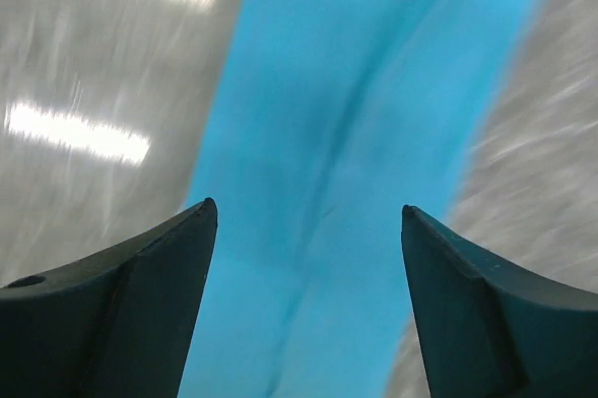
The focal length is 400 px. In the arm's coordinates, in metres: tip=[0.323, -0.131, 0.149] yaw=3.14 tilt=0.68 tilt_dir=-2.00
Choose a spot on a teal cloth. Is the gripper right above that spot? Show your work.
Teal cloth: pixel (380, 27)
Where the gripper would land: (255, 142)
Error right in the picture ≈ 0.087 m
Error up in the picture ≈ 0.075 m
Picture right, in the arm's axes = (cos(yaw), sin(yaw)) = (cos(3.14), sin(3.14)) = (-1.000, 0.002)
Picture up, in the arm's axes = (-sin(yaw), cos(yaw)) = (-0.002, -1.000)
Move = error right * picture right + error up * picture up = 0.087 * (-1.000, 0.002) + 0.075 * (-0.002, -1.000) = (-0.087, -0.075) m
Target = tip + move = (0.323, -0.131) + (-0.087, -0.075) = (0.236, -0.206) m
Length of the move = sqrt((-0.087)^2 + (-0.075)^2) = 0.115 m
Lined up (within 0.02 m)? 0.115 >= 0.02, so no
